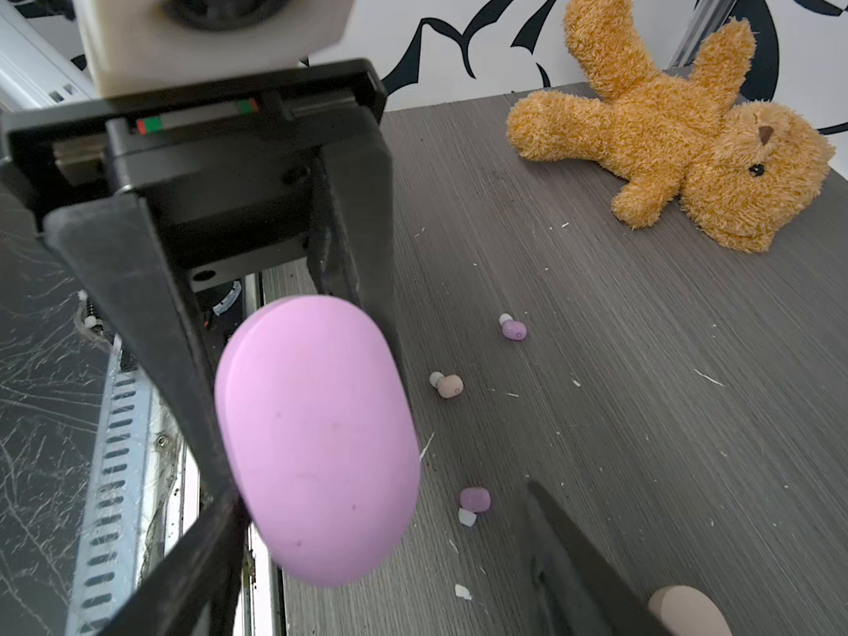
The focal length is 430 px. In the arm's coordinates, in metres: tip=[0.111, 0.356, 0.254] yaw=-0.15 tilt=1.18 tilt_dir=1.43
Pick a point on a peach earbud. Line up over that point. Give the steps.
Peach earbud: pixel (447, 385)
Spot straight below the gripper: (378, 503)
Error right in the picture ≈ 0.053 m
Error up in the picture ≈ 0.133 m
Picture right, in the arm's axes = (cos(yaw), sin(yaw)) = (cos(-0.15), sin(-0.15)) = (0.989, -0.149)
Picture up, in the arm's axes = (-sin(yaw), cos(yaw)) = (0.149, 0.989)
Move = error right * picture right + error up * picture up = 0.053 * (0.989, -0.149) + 0.133 * (0.149, 0.989) = (0.072, 0.124) m
Target = tip + move = (0.111, 0.356) + (0.072, 0.124) = (0.183, 0.480) m
Length of the move = sqrt(0.072^2 + 0.124^2) = 0.143 m
Lined up before moving (within 0.02 m)? 0.143 >= 0.02, so no
